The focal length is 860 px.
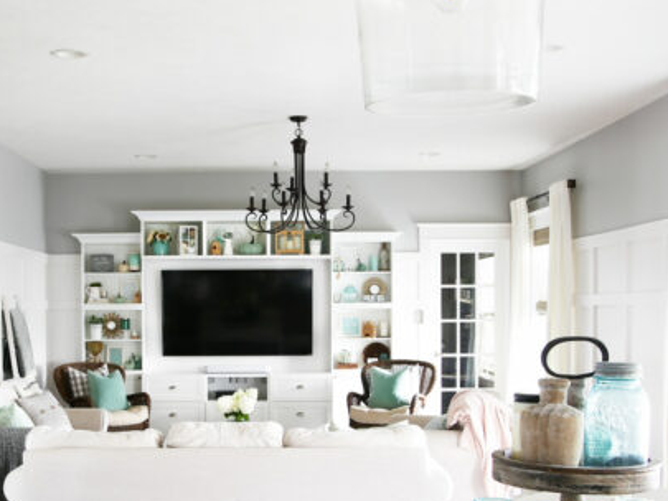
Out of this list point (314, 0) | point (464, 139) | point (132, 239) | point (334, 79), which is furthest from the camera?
point (132, 239)

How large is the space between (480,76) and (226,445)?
3312 millimetres

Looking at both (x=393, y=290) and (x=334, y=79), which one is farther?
(x=393, y=290)

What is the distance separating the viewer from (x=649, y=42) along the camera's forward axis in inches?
177

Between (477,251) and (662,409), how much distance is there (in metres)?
3.50

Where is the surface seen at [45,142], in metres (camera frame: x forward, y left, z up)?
(6.87, 2.33, 0.87)

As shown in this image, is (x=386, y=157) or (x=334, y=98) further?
(x=386, y=157)

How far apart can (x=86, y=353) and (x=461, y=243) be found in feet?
12.7

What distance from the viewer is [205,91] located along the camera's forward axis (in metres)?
5.30

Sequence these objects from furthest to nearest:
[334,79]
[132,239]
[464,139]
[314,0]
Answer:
[132,239], [464,139], [334,79], [314,0]

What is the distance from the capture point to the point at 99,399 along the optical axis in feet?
24.4

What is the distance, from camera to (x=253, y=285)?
843 cm

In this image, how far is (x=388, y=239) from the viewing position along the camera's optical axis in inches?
337

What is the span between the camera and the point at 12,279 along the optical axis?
7.11 meters

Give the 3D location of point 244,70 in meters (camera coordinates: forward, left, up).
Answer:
(4.83, 0.50, 1.00)

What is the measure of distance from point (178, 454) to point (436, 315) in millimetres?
5030

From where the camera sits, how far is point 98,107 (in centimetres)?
569

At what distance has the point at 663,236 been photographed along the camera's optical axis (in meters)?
5.60

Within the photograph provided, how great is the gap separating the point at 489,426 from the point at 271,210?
4332mm

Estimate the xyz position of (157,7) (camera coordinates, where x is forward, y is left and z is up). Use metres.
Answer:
(3.81, 0.78, 1.07)

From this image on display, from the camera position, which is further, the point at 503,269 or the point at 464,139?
the point at 503,269

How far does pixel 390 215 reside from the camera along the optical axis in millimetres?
8721

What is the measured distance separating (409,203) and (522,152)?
142 cm
